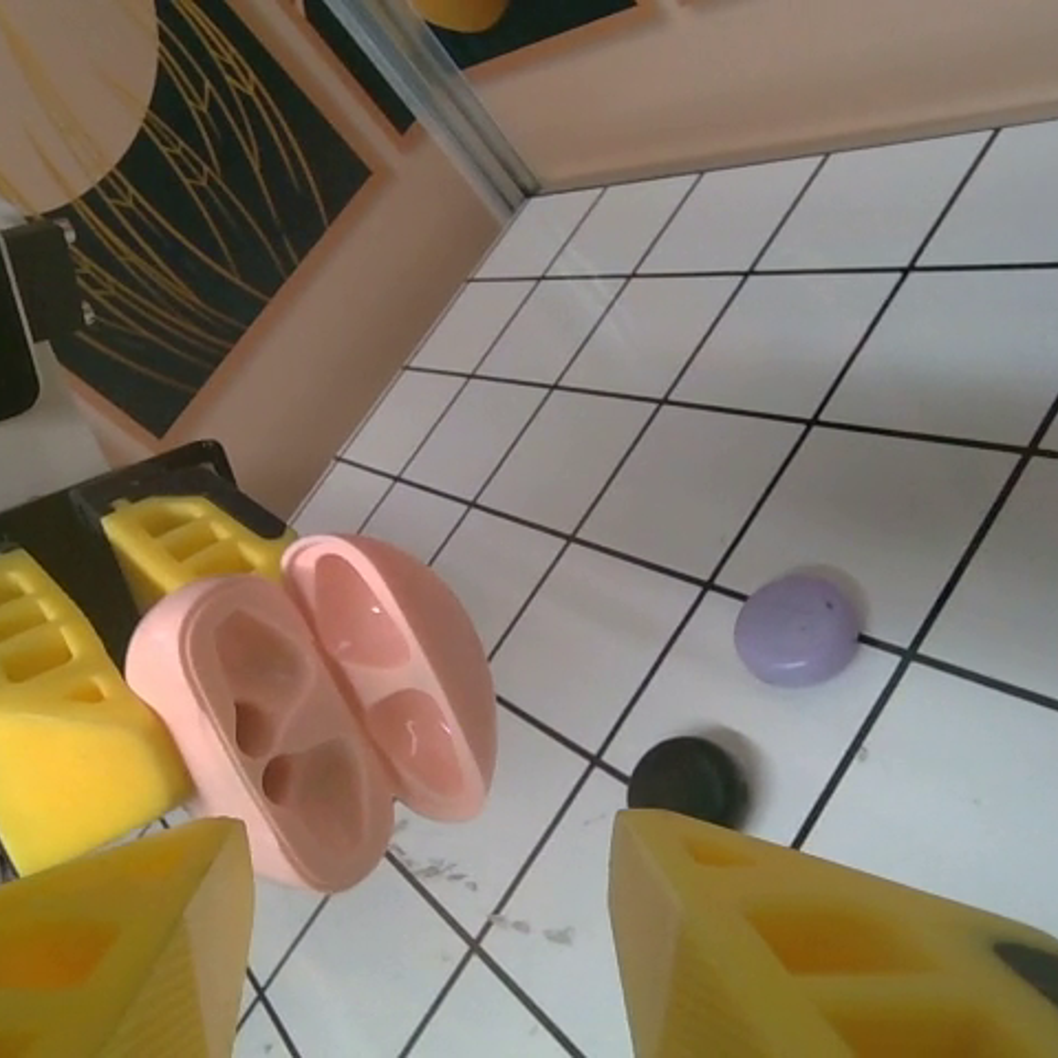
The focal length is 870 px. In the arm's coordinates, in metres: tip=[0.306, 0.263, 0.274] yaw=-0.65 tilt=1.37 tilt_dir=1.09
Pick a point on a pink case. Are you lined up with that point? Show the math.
Pink case: pixel (320, 695)
Where the gripper would land, going straight down: below the image
Offset right in the image ≈ -0.018 m
Offset up in the image ≈ 0.029 m
Image right, in the arm's axes = (cos(yaw), sin(yaw)) = (cos(-0.65), sin(-0.65)) = (0.796, -0.605)
Image up, in the arm's axes = (-sin(yaw), cos(yaw)) = (0.605, 0.796)
Move = offset right × image right + offset up × image up = -0.018 × (0.796, -0.605) + 0.029 × (0.605, 0.796) = (0.003, 0.034) m
Goal = tip + move = (0.306, 0.263) + (0.003, 0.034) = (0.309, 0.297) m
Distance to move = √(0.003² + 0.034²) = 0.034 m
Lined up (within 0.02 m)? 0.034 ≥ 0.02, so no
